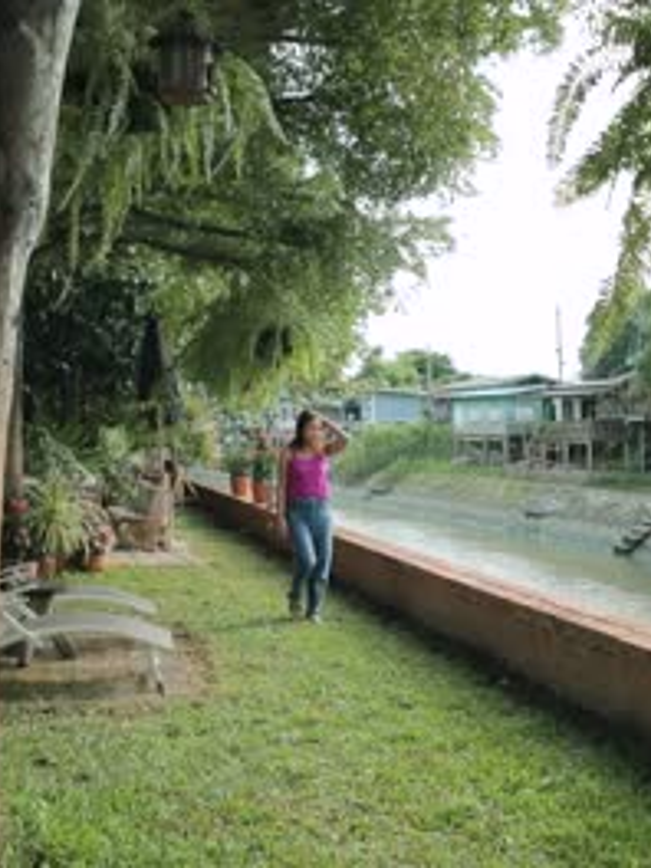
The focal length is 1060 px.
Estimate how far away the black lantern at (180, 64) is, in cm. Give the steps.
Endpoints: (185, 11), (187, 106)
True size: about 33.4 cm
Size in the image = sqrt((187 - 185)^2 + (106 - 11)^2) = 95 px
Depth = focal length * true size / size in the image = 1060 * 33.4 / 95 = 372.7 cm
